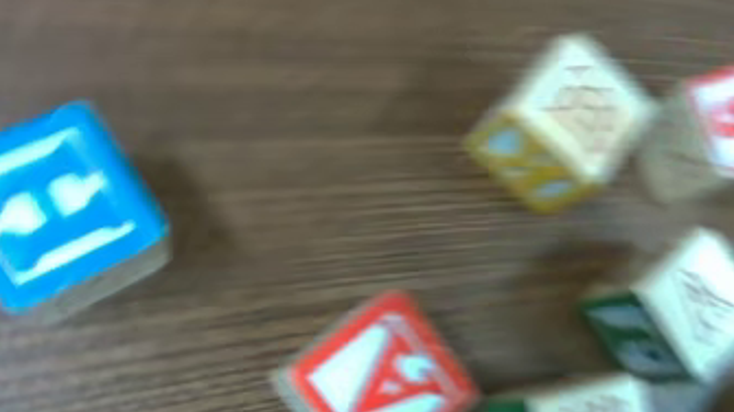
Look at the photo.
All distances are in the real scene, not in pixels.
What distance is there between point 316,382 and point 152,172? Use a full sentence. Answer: In the real scene, point 316,382 and point 152,172 are separated by 6.9 centimetres, point to point.
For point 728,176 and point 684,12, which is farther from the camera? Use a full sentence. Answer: Comparing how far point 728,176 and point 684,12 are from the camera, the farther is point 684,12.
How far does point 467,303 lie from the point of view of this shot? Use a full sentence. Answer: The z-distance from the camera to point 467,303 is 19.1 centimetres.
